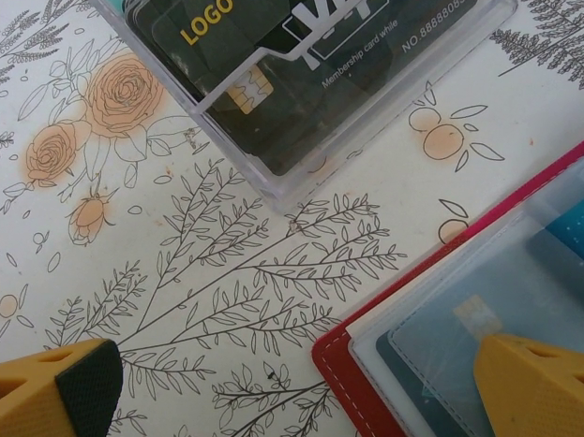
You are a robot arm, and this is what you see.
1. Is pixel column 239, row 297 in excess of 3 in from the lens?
yep
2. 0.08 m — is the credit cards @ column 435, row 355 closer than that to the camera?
nope
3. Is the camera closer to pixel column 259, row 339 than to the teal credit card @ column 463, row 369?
nope
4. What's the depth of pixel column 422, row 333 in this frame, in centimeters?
10.1 cm
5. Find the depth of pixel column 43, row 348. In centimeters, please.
13.6 cm
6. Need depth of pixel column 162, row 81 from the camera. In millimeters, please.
91 mm
